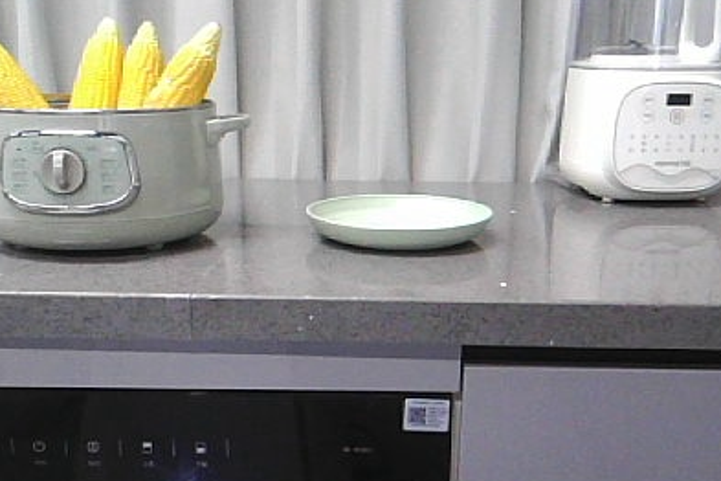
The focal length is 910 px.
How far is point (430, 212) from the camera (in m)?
1.020
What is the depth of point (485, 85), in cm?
129.0
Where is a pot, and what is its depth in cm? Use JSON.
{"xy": [63, 178], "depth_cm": 80.0}
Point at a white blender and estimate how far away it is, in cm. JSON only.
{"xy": [650, 105], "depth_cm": 110.1}
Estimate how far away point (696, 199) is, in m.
1.193
